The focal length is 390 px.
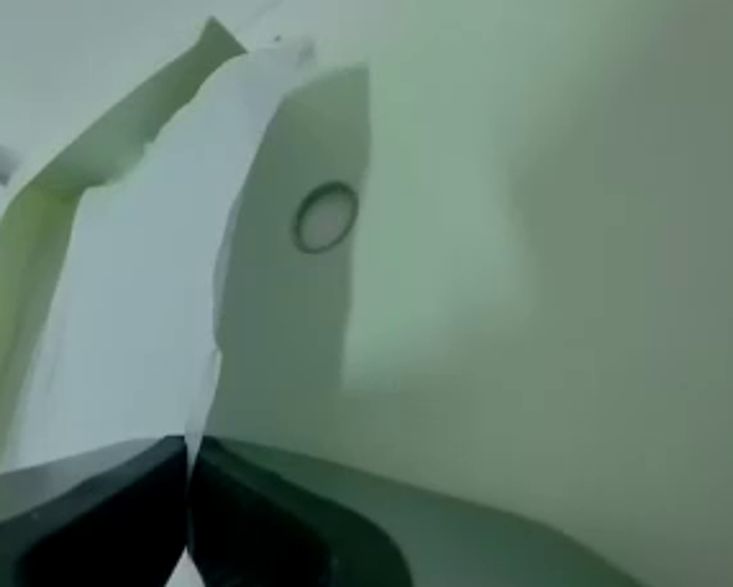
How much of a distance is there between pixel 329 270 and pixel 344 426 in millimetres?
52

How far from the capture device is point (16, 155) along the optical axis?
0.264 meters

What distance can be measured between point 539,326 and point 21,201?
287 millimetres

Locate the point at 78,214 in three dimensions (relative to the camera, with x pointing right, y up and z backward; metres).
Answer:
(-0.181, 0.051, -0.198)

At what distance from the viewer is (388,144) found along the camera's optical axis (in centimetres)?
14.5

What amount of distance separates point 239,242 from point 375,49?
10.8cm

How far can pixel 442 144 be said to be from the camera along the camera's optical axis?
136mm

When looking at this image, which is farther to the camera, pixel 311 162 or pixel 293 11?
pixel 293 11

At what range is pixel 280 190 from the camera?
0.511ft

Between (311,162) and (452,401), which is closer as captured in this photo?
(452,401)

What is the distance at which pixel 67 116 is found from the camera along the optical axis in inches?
9.70

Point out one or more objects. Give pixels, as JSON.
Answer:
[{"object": "paper", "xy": [131, 290]}, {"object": "green folder", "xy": [606, 126]}]

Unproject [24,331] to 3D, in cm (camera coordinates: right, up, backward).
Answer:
(-21.0, -3.1, -18.0)

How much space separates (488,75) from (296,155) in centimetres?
8.1

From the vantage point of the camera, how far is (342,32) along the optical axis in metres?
0.177

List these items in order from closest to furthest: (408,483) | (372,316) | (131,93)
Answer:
(408,483), (372,316), (131,93)

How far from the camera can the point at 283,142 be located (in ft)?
0.538

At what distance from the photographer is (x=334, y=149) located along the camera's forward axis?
0.153 metres
